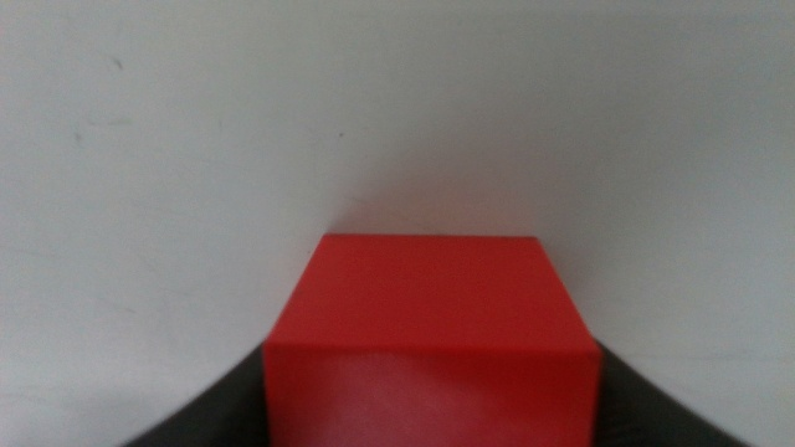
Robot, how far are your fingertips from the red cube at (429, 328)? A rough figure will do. 0.03 metres in a straight line.
